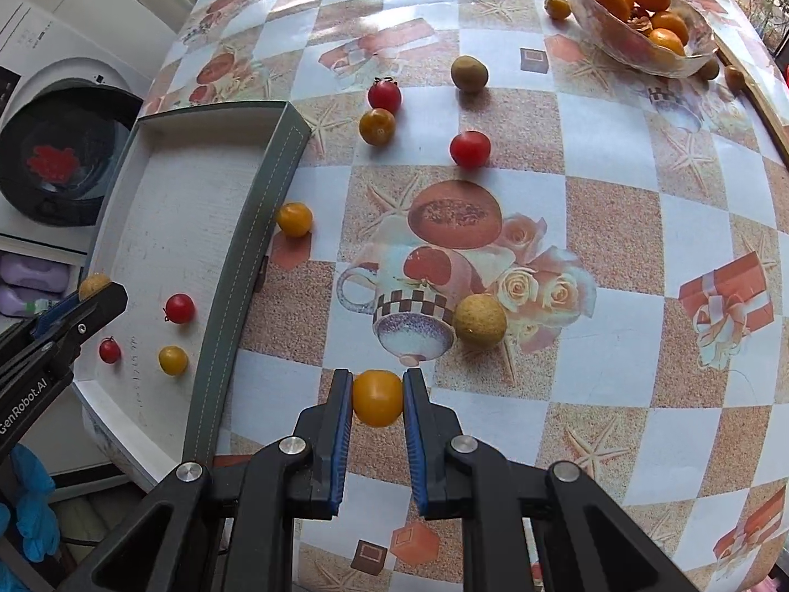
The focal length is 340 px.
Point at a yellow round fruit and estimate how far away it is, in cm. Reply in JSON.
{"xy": [376, 390], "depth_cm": 11.1}
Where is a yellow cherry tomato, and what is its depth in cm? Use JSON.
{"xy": [376, 125], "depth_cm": 18.4}
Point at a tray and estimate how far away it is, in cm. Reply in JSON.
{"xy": [204, 177], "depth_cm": 24.2}
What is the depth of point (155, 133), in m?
0.270
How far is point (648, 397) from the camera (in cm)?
13.8
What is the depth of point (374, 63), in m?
0.211
